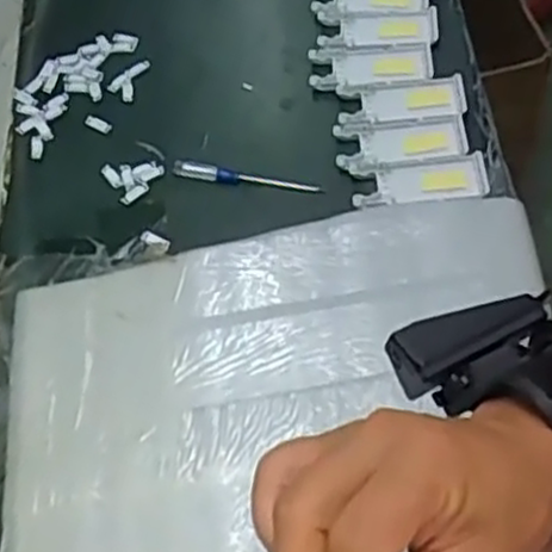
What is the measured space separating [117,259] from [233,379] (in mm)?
139

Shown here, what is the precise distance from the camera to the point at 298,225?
2.124ft

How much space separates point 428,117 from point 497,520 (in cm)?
44.0

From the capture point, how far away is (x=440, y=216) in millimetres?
647

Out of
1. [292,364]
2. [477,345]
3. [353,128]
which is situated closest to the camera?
[477,345]

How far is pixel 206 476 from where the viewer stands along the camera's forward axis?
576mm

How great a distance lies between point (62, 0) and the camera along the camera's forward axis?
75.7cm

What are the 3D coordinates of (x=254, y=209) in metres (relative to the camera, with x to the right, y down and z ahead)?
(-0.017, -0.053, 0.665)

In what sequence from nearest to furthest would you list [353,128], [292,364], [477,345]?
1. [477,345]
2. [292,364]
3. [353,128]

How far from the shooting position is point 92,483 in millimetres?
576

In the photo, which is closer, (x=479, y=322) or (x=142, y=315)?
(x=479, y=322)

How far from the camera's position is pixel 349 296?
24.50 inches

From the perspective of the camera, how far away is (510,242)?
628 millimetres

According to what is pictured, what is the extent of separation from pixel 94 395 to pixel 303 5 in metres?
0.383

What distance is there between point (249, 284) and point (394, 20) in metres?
0.285

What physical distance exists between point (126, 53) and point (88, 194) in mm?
146

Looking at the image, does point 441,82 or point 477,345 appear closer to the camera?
point 477,345

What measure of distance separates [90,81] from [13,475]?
13.15 inches

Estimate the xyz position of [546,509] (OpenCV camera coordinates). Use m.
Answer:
(0.096, 0.082, 0.312)

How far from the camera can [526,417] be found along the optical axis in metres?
0.345

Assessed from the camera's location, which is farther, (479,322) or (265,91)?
(265,91)

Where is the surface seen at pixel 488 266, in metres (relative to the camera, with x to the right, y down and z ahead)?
(0.157, -0.008, 0.624)

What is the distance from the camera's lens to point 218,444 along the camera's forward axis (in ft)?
1.922
